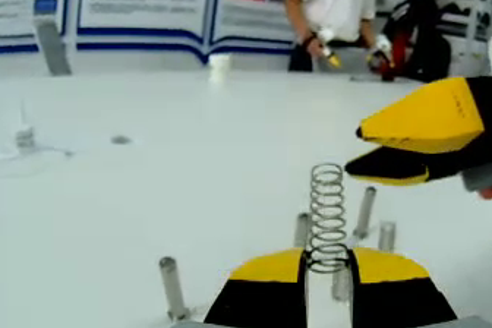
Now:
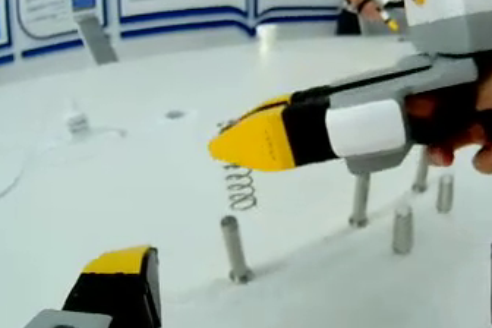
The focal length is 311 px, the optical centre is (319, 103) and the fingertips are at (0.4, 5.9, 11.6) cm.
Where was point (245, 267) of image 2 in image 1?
[183, 307]
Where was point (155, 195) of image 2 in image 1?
[95, 225]
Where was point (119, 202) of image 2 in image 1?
[59, 229]
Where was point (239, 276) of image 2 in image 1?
[177, 315]
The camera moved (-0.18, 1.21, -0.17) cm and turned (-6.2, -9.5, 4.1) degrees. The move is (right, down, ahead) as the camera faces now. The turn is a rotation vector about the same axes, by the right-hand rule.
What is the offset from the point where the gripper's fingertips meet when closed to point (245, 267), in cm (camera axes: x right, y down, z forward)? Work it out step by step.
Match in image 1: (183, 307)
Lens distortion: too large to triangulate
Depth ≈ 19.1 cm
Right of the camera ≈ -5.2 cm
Down from the camera ≈ 11.5 cm
From the fingertips = (right, down, depth) - fingertips = (-5.2, 11.5, 19.1) - (0.4, 5.9, 11.6) = (-5.6, 5.6, 7.5) cm
Between the fingers? no
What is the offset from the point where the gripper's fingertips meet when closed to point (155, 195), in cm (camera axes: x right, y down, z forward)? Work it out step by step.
Match in image 1: (95, 225)
Lens distortion: too large to triangulate
Depth ≈ 28.0 cm
Right of the camera ≈ -17.0 cm
Down from the camera ≈ 9.6 cm
From the fingertips = (right, down, depth) - fingertips = (-17.0, 9.6, 28.0) - (0.4, 5.9, 11.6) = (-17.4, 3.7, 16.4) cm
Between the fingers? no
